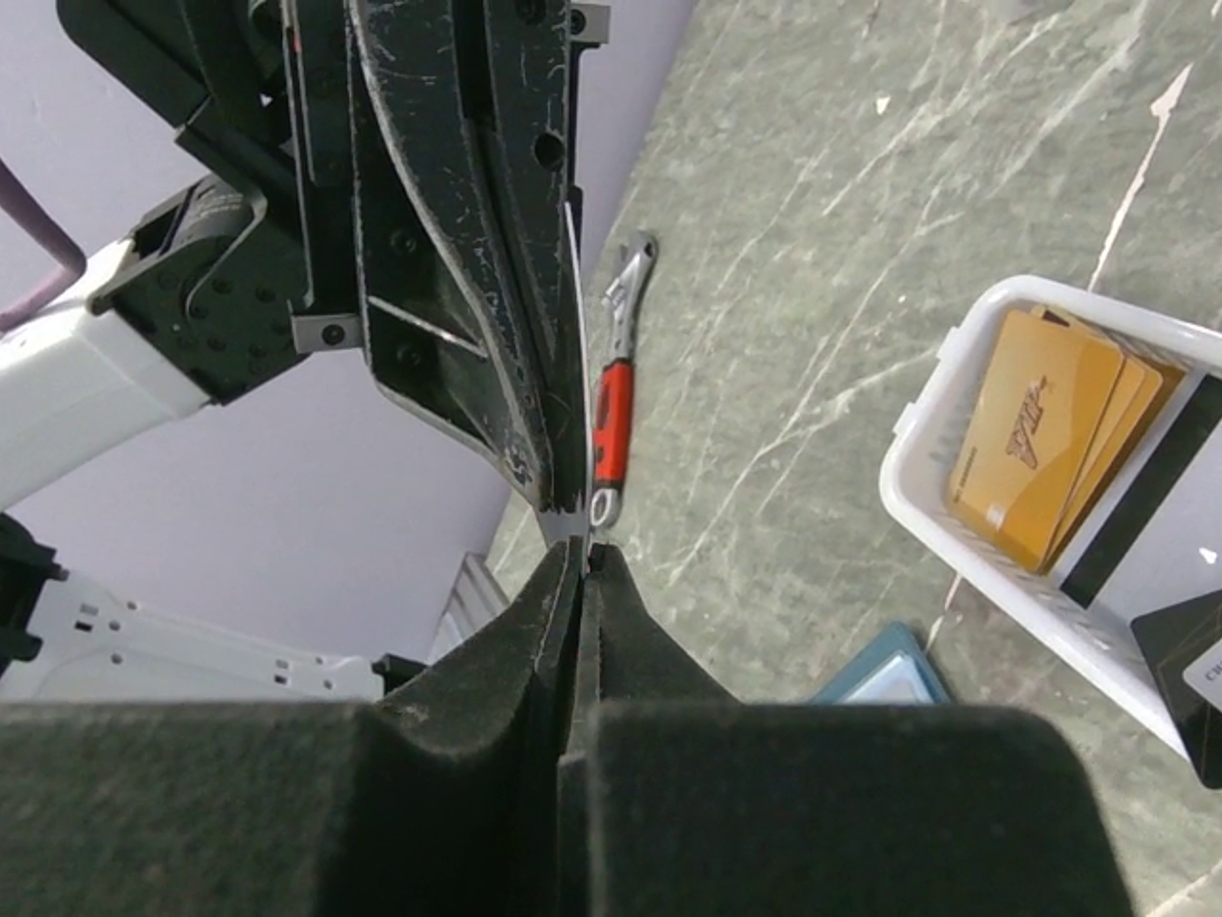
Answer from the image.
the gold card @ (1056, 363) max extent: 8 cm
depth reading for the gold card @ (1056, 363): 30 cm
